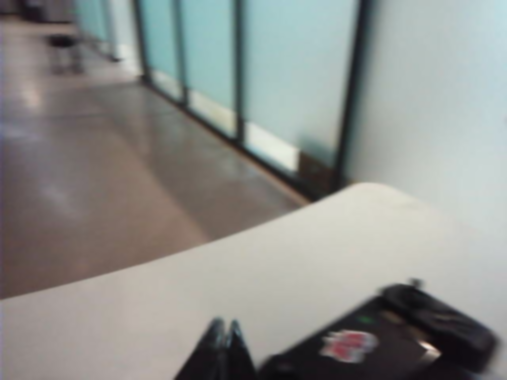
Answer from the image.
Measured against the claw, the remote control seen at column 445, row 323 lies right.
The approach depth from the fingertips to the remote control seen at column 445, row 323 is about 6.7 inches.
